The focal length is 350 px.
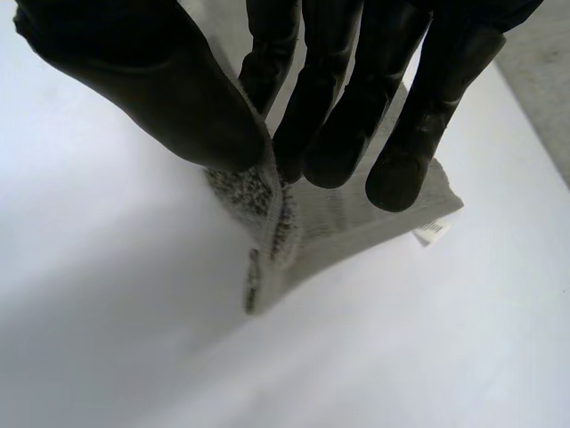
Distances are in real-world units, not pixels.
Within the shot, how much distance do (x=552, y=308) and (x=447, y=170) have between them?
0.224 metres

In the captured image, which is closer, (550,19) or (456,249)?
(456,249)

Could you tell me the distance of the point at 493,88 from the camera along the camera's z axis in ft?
1.941

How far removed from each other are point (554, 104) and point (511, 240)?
0.992 feet

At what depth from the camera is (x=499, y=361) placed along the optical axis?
0.365 metres

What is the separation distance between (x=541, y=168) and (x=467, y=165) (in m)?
0.212

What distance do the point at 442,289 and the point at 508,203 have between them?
0.207 m

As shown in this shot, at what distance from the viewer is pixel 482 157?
49.0cm

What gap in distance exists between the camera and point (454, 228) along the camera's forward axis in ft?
1.315

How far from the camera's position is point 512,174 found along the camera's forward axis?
51.6 centimetres

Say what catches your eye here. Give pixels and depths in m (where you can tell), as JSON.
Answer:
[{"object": "small white tag", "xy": [430, 232], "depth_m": 0.380}, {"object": "towel", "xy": [355, 223]}]

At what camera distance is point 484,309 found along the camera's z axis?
0.379 meters

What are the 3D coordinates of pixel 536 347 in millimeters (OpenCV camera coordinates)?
(295, 157, 402)

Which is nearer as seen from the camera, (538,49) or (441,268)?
(441,268)

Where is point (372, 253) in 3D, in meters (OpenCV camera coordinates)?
(0.086, 0.040, 0.331)

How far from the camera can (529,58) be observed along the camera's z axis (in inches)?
23.36

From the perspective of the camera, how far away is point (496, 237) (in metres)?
0.435
